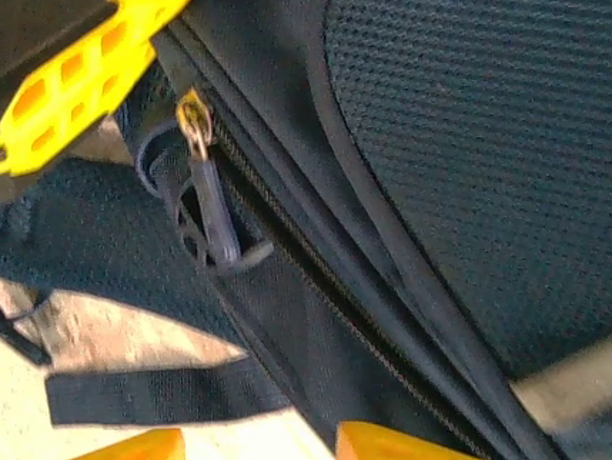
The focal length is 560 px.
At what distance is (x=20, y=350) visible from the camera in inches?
10.03

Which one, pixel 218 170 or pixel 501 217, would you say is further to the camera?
pixel 218 170

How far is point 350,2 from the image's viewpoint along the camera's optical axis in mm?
115

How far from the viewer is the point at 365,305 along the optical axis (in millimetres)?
128

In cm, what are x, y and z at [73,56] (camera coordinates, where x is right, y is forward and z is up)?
(-4.7, 10.9, 3.5)

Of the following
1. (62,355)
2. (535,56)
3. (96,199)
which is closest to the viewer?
(535,56)

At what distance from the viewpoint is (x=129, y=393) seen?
239 millimetres

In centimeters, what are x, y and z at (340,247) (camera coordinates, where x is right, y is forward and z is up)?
(0.8, 12.8, -0.4)

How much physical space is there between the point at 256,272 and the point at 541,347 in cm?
7.1

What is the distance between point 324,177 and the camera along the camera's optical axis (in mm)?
127

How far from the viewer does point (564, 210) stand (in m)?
0.106

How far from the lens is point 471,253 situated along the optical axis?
0.369ft

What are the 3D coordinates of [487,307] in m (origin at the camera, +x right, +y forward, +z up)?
(0.035, 0.113, -0.015)

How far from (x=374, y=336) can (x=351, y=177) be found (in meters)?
0.037

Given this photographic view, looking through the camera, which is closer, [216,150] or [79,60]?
[79,60]

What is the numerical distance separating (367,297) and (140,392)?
0.150 m

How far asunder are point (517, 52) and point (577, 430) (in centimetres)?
7.1

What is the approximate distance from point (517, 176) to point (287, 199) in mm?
51

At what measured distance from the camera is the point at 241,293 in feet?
0.491

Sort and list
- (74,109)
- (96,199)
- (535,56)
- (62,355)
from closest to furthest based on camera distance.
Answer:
(535,56) → (74,109) → (96,199) → (62,355)

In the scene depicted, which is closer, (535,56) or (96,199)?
(535,56)

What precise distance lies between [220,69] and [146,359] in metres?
0.147

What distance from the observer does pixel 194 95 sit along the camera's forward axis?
13.8 centimetres
